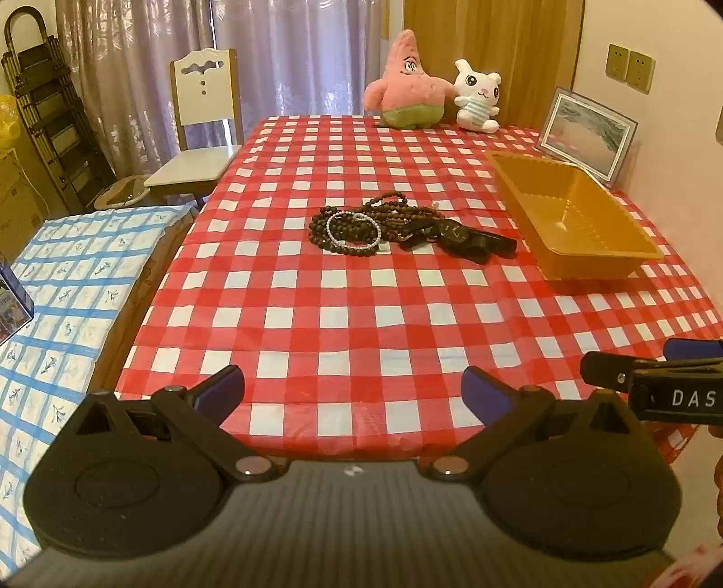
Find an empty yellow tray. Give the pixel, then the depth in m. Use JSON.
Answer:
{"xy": [574, 213], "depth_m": 0.475}

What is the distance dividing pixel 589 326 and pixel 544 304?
0.062 m

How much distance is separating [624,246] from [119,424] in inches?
21.95

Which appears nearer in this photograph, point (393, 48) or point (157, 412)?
point (157, 412)

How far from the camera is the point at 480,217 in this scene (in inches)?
17.84

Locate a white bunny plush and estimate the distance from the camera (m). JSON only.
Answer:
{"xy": [477, 97], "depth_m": 0.661}

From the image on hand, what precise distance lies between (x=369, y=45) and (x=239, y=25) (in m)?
0.641

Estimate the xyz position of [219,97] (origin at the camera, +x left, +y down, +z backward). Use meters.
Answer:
(0.642, -0.907, -1.347)

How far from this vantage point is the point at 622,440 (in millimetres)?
53

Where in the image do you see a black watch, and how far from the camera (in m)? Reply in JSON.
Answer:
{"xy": [457, 235], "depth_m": 0.391}

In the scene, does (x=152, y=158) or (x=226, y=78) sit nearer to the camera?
(x=226, y=78)

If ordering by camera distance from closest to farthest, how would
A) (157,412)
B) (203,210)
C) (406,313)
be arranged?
1. (157,412)
2. (406,313)
3. (203,210)

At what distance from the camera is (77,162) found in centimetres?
144.4

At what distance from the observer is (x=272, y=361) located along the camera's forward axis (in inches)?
11.29

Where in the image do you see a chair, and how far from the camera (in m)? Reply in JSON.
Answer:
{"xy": [203, 101], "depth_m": 1.362}

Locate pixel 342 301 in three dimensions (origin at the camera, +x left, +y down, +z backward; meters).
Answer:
(0.011, 0.015, -0.340)

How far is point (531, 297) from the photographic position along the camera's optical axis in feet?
1.122

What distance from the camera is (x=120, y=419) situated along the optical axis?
0.064m

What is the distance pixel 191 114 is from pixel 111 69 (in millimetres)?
667

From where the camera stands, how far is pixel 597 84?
0.571m

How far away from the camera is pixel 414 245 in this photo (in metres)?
0.409

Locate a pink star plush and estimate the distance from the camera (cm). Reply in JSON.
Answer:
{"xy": [407, 82], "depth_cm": 63.1}

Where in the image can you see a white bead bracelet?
[344, 226]
